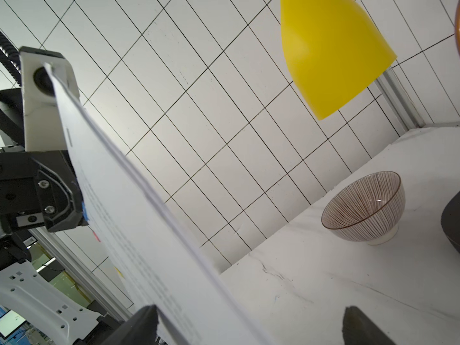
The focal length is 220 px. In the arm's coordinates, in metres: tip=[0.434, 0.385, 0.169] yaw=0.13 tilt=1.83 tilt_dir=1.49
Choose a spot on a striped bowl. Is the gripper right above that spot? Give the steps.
Striped bowl: at (348, 215)
Where the gripper would land: below the picture
Error right in the picture ≈ 0.113 m
Error up in the picture ≈ 0.255 m
Picture right, in the arm's axes = (cos(yaw), sin(yaw)) = (cos(0.13), sin(0.13)) = (0.992, 0.130)
Picture up, in the arm's axes = (-sin(yaw), cos(yaw)) = (-0.130, 0.992)
Move = error right × picture right + error up × picture up = 0.113 × (0.992, 0.130) + 0.255 × (-0.130, 0.992) = (0.079, 0.268) m
New position = tip + move = (0.434, 0.385) + (0.079, 0.268) = (0.513, 0.653) m
Length of the move = √(0.079² + 0.268²) = 0.279 m
Lined up (within 0.02 m)? 0.279 ≥ 0.02, so no
